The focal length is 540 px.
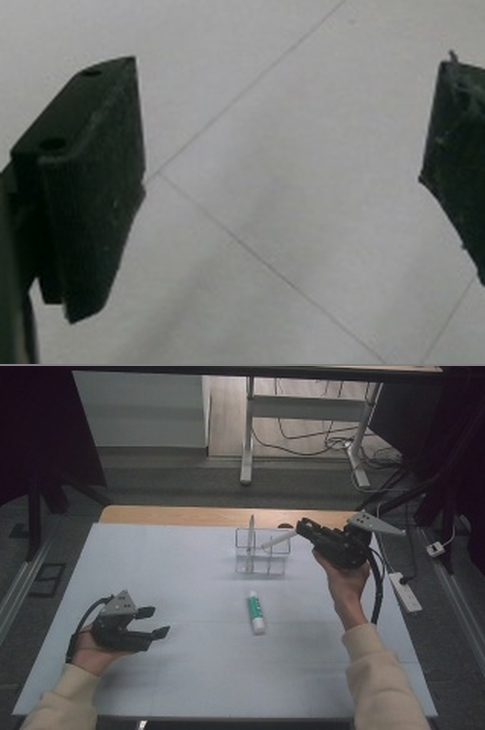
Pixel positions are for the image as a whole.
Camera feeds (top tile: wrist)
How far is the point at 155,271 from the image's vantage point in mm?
152

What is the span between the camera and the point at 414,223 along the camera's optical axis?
0.539 feet

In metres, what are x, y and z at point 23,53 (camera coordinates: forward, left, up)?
(0.183, 0.075, 0.044)

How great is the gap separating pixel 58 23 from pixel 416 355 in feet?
0.521

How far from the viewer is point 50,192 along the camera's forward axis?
0.076m

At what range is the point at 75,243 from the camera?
0.264ft

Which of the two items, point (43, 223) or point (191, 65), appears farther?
point (191, 65)

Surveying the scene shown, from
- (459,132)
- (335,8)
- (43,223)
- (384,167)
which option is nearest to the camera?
(43,223)

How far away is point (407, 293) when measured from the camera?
0.154m

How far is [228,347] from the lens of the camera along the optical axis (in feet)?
0.474

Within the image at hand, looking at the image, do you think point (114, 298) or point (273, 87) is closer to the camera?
point (114, 298)

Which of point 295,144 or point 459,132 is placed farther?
point 295,144

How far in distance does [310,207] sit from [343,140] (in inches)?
1.07

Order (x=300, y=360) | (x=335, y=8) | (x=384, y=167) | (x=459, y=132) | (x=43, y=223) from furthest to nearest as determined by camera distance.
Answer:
(x=335, y=8)
(x=384, y=167)
(x=300, y=360)
(x=459, y=132)
(x=43, y=223)

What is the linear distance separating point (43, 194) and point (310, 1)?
0.507 feet

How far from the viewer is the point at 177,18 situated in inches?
7.64

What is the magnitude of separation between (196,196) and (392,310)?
0.214ft

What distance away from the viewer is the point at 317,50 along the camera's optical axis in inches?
7.56

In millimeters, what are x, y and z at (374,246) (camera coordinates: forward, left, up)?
(160, -39, -19)

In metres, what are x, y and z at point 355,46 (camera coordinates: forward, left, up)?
(0.194, -0.041, 0.050)

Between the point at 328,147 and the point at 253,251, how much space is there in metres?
0.043

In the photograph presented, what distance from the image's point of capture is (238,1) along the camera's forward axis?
200 mm
